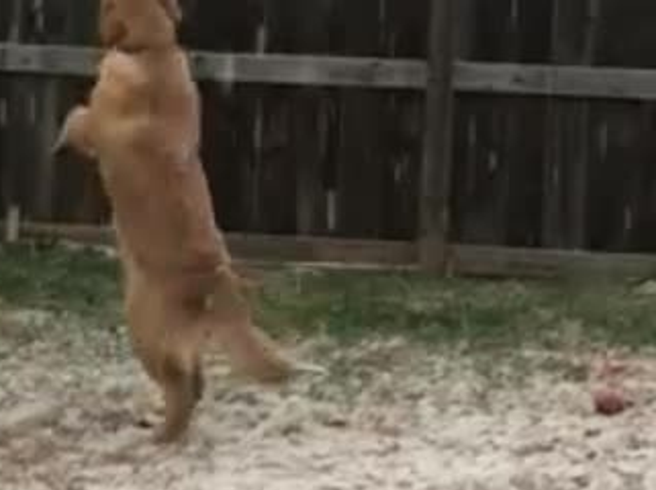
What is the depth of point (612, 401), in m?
7.992
